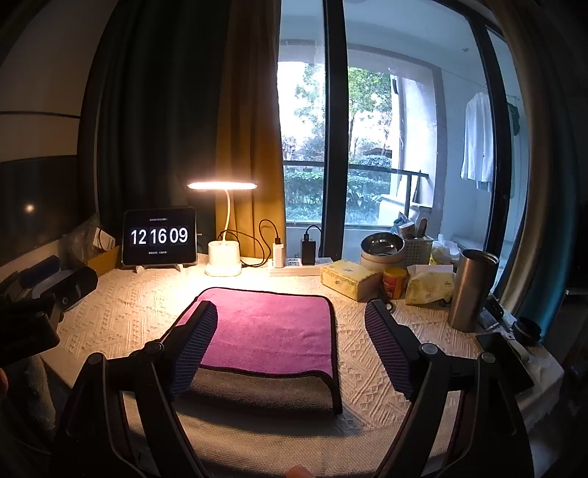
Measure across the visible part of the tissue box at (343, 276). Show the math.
Physical span ≈ 14.6 cm
Edges: (321, 267), (376, 290)
Span in pixels = √((376 - 321)² + (290 - 267)²) = 60 px
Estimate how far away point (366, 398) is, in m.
0.236
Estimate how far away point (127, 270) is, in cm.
56.2
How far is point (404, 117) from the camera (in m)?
2.014
